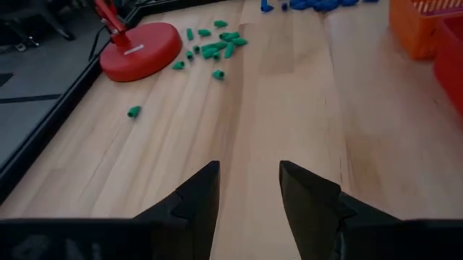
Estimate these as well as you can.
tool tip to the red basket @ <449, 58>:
23.3 cm
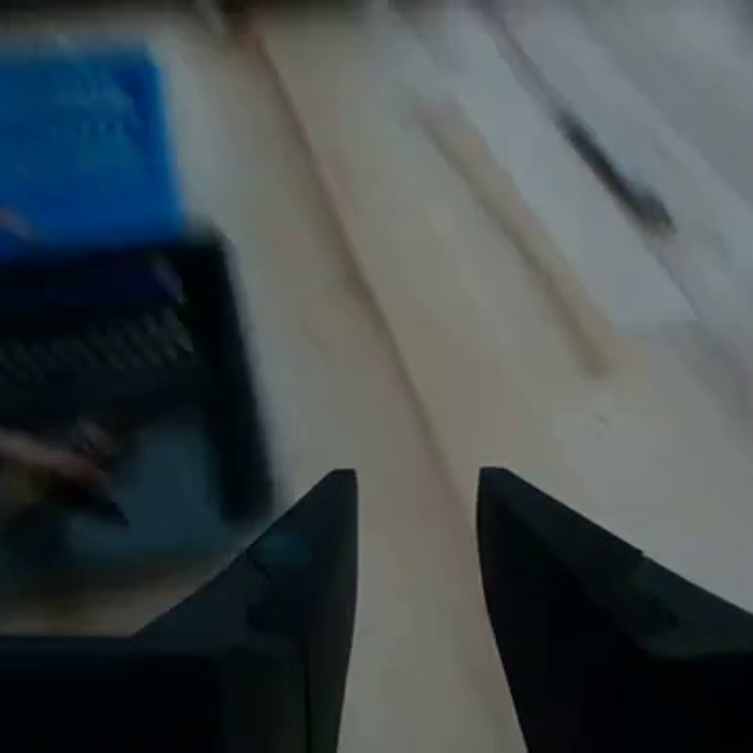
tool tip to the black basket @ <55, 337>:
17.7 cm
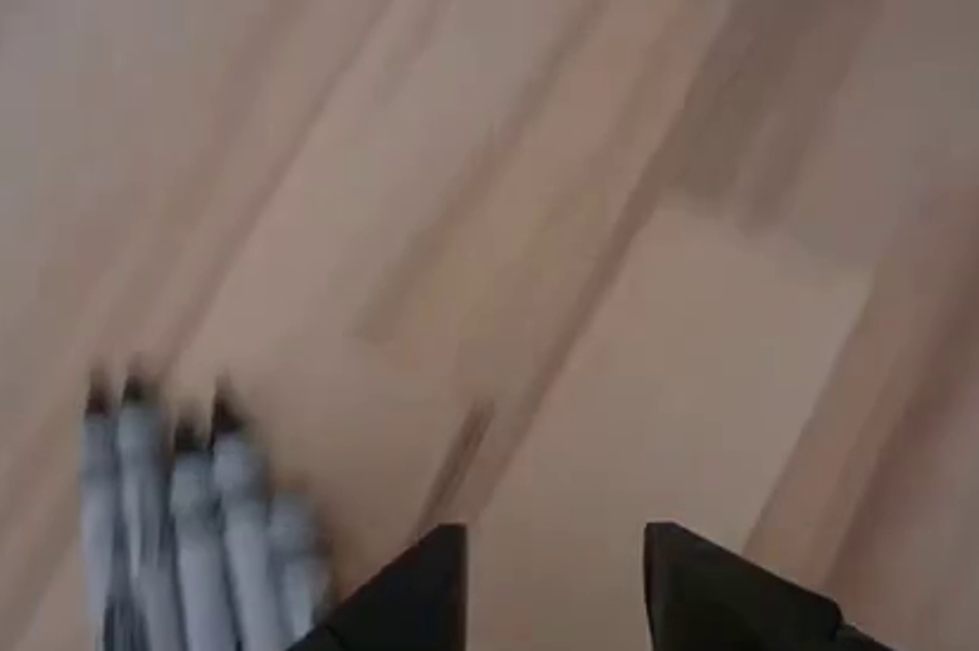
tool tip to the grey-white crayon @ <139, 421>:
9.4 cm
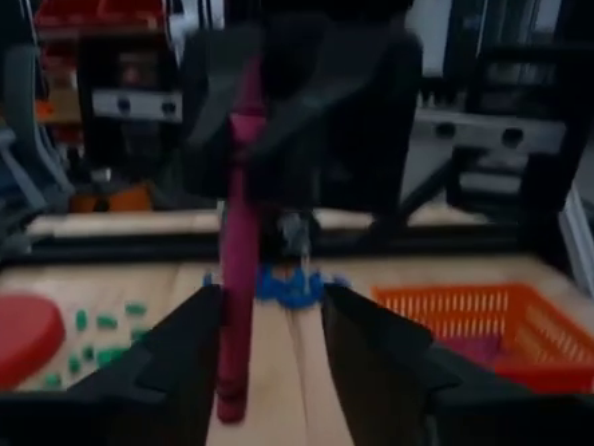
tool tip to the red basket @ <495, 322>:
39.3 cm
